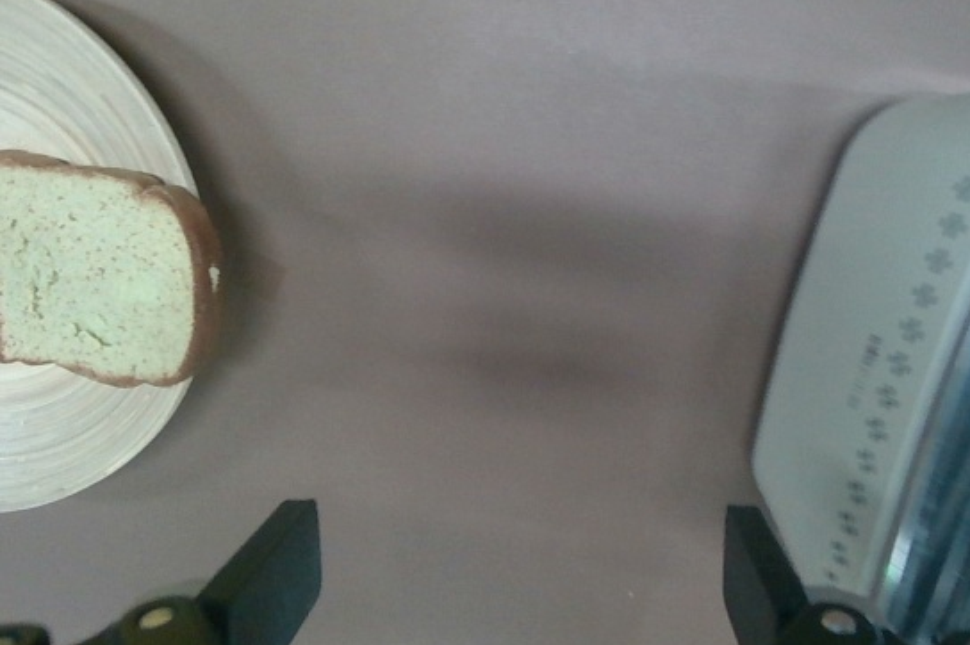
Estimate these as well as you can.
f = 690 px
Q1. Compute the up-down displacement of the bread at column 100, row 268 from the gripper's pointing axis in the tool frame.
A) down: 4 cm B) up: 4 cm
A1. B

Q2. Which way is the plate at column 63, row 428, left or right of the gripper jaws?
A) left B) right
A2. A

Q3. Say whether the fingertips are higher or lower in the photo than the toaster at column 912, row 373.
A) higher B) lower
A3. B

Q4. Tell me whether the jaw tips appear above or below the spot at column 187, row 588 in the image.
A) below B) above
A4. B

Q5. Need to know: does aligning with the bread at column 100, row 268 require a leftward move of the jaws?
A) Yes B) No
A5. A

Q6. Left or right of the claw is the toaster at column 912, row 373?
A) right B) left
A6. A

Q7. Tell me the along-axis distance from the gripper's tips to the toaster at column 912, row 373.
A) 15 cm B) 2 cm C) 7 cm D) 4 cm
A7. C

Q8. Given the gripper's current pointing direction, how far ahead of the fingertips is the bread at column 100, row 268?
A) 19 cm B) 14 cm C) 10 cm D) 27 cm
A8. A

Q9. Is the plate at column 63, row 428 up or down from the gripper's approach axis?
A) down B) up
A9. A

